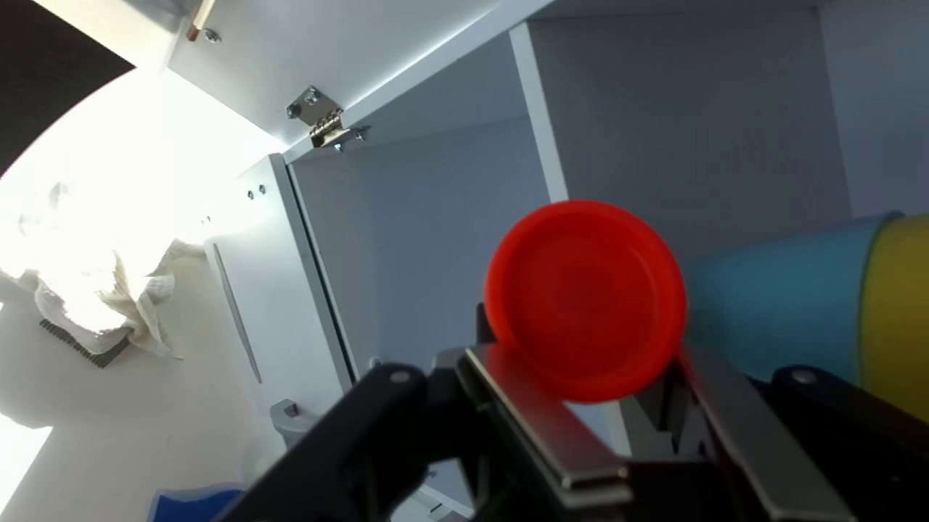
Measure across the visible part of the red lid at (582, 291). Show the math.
Actual span ≈ 4.7 cm
Endpoints: (512, 229), (666, 366)
Span in the image = √((666 - 512)² + (366 - 229)²) = 206 px
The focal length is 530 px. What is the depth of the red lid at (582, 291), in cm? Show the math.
Depth = focal length · actual span / span in the image = 530 · 4.7 / 206 = 12.1 cm
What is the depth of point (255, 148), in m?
0.43
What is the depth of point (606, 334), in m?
0.13
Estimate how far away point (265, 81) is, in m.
0.31
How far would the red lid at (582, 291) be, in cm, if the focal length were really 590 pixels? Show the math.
Depth = focal length · actual span / span in the image = 590 · 4.7 / 206 = 13.5 cm
